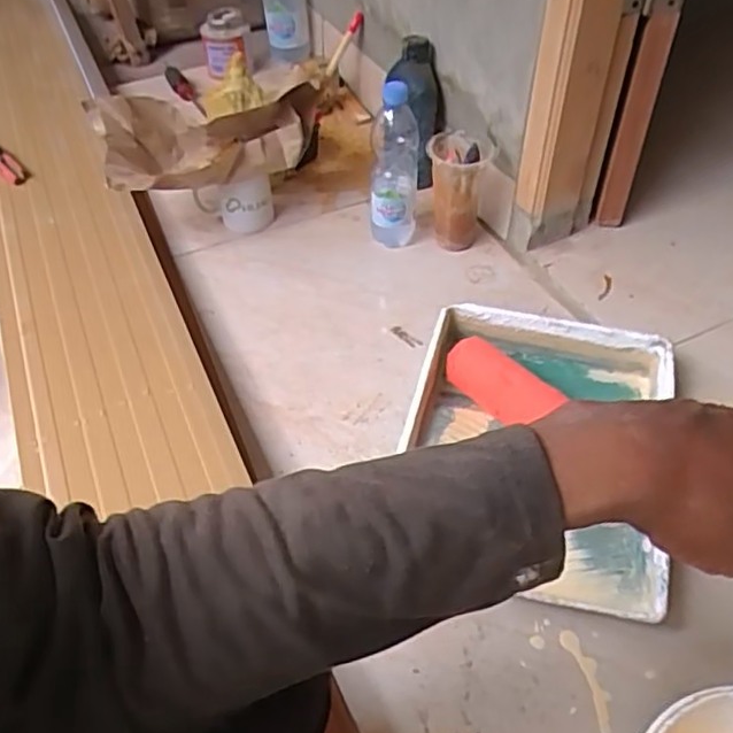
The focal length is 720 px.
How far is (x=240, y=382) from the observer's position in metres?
0.890

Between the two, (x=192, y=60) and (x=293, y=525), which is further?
(x=192, y=60)

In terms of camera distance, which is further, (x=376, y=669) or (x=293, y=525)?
(x=376, y=669)

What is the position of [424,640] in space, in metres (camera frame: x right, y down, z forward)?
(0.053, 0.252, 0.656)

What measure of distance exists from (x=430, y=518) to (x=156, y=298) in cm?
78.2

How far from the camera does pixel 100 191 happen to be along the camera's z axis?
1.006 m

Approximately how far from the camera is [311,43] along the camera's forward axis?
1574mm

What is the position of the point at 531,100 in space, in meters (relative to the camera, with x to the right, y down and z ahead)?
(0.217, -0.350, 0.963)

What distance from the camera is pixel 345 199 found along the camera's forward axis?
1.161m

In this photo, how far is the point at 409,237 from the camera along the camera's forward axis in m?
1.070

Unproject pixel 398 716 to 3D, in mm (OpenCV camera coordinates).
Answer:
(27, 303, 617)

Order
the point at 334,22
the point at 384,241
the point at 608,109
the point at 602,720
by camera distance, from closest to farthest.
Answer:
the point at 602,720
the point at 608,109
the point at 384,241
the point at 334,22

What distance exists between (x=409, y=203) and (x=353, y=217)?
141 millimetres

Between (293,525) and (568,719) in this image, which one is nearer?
(293,525)

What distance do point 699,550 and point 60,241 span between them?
0.963 m

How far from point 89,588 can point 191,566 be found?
0.037 meters

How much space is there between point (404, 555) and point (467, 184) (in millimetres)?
790

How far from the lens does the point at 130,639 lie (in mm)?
264

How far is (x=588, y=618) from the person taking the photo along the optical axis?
67.2 cm

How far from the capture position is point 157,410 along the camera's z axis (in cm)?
80.8

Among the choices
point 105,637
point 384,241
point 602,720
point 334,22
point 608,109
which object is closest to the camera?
point 105,637

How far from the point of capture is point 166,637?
0.267 meters

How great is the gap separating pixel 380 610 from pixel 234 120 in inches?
36.80
